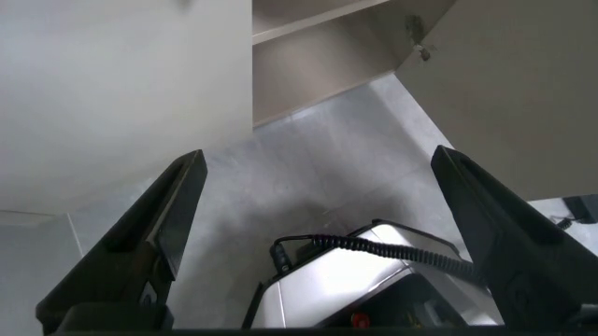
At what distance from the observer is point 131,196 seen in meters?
0.664

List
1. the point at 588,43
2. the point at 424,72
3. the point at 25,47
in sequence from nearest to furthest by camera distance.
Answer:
1. the point at 25,47
2. the point at 588,43
3. the point at 424,72

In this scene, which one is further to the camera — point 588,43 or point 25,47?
point 588,43

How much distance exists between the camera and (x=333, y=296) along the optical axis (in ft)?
1.595

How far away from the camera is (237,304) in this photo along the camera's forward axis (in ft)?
2.348

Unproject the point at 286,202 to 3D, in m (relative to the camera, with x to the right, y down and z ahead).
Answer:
(-0.031, 0.074, 0.756)

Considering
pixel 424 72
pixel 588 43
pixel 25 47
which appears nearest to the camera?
pixel 25 47

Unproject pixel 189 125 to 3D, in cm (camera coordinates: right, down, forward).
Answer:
(-16.4, -7.0, 45.2)

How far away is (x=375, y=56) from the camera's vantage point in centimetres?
76.3

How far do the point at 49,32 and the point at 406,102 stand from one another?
32.44 inches

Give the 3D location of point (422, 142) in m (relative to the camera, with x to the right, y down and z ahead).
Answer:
(0.348, -0.085, 0.852)

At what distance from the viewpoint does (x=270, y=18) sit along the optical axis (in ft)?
1.315

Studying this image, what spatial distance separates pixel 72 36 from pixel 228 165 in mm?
538

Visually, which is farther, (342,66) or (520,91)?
(342,66)

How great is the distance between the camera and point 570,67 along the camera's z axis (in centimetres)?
42.9

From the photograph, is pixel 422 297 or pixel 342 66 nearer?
pixel 422 297

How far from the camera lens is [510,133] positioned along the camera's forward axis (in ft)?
1.850

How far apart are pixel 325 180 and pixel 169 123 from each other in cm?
45.3

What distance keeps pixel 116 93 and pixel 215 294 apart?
554mm

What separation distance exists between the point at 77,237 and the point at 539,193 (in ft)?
3.119

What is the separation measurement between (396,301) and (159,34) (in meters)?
0.512

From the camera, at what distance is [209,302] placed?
2.322 feet

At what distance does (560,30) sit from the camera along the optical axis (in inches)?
16.43
